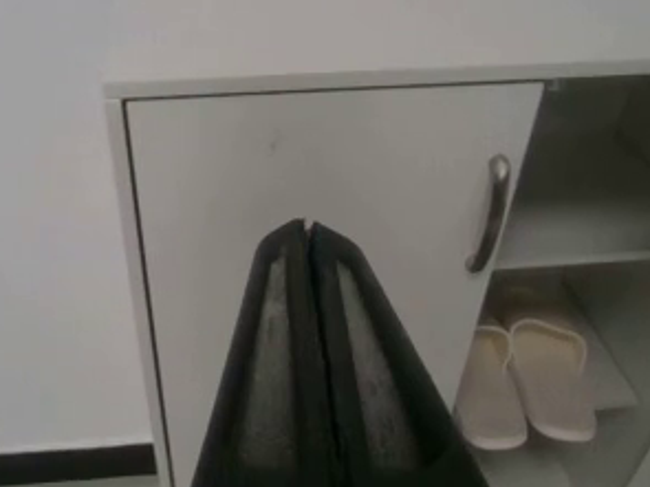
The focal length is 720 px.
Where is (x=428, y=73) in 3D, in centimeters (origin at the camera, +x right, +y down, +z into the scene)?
(5.2, -8.7, 38.5)

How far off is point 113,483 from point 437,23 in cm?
78.1

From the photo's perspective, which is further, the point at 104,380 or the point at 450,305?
the point at 104,380

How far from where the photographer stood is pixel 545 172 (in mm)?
693

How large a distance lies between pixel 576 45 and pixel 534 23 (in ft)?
0.114

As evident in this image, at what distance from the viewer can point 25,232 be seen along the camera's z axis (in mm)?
707

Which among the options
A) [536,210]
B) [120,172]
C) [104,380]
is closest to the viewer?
[120,172]

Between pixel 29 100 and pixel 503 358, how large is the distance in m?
0.521

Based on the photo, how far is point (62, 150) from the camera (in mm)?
661

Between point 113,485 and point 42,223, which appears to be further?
point 113,485

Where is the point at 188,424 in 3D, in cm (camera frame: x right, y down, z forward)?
(-9.9, 13.1, 51.4)

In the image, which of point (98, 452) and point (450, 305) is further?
point (98, 452)

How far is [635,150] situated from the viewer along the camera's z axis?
0.737 m

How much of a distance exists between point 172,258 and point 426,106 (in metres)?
0.164

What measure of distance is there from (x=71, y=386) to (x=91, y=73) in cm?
41.5

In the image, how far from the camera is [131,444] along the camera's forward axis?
3.094ft

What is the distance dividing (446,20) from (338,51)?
0.082 m

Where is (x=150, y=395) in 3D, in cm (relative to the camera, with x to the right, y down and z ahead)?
(-11.9, 10.4, 48.2)

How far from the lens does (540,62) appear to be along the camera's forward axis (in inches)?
15.67

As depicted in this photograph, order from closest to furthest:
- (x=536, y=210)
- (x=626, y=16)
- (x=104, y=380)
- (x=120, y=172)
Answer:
1. (x=120, y=172)
2. (x=626, y=16)
3. (x=536, y=210)
4. (x=104, y=380)

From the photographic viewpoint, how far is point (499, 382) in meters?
0.734

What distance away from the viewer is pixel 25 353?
31.81 inches

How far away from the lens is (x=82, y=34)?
601 millimetres
